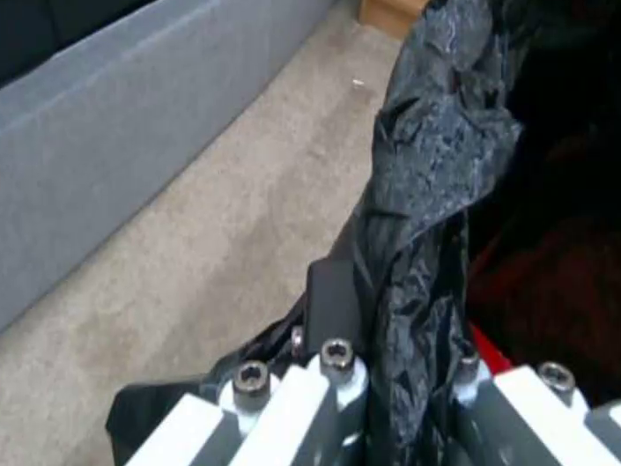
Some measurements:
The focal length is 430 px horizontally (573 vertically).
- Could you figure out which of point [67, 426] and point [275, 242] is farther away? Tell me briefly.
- The more distant is point [275, 242].
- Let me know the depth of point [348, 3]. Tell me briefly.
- I'd say 1032 millimeters.
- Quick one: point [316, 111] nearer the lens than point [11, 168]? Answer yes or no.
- no
